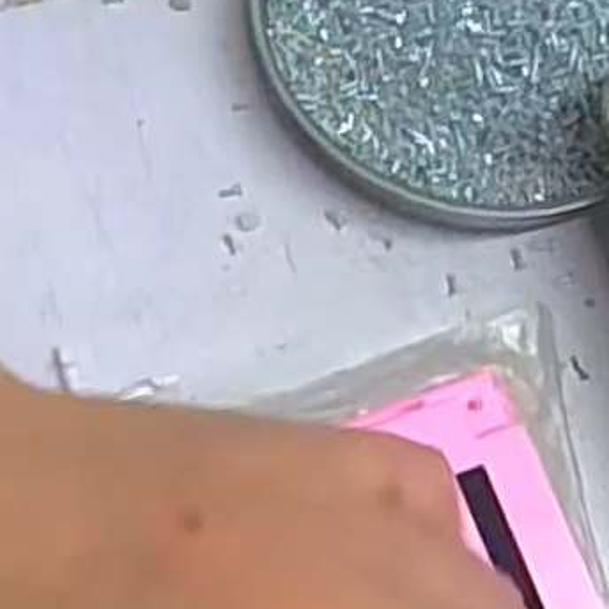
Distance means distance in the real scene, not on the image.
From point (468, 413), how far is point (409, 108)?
0.106 m

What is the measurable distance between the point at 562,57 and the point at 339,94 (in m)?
0.068

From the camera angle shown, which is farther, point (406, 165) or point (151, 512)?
point (406, 165)

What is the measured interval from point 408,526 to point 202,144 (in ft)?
0.556

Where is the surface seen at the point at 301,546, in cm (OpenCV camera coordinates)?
(0.0, 3.9, 19.2)

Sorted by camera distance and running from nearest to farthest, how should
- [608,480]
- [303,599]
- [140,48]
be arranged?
1. [303,599]
2. [608,480]
3. [140,48]

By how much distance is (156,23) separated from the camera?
1.178ft

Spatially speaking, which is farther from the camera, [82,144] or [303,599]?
[82,144]

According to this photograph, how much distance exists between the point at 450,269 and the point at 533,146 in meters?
0.043

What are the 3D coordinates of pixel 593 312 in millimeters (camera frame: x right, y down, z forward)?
(82, 2, 334)

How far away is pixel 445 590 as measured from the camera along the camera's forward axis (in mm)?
204

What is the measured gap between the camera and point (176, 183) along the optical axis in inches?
13.55

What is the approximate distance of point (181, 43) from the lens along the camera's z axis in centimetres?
35.7

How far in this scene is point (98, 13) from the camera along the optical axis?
0.360 meters

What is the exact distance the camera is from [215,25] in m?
0.357

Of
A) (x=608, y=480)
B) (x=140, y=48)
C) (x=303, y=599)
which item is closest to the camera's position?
(x=303, y=599)

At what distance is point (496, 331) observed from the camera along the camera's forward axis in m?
0.301

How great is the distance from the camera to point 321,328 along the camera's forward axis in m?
0.335

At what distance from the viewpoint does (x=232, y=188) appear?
0.344 metres

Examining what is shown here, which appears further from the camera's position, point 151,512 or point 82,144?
point 82,144

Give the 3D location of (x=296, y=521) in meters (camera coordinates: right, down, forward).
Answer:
(-0.001, 0.035, 0.196)

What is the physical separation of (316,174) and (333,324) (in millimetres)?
45

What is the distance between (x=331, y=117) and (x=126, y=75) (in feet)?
0.213
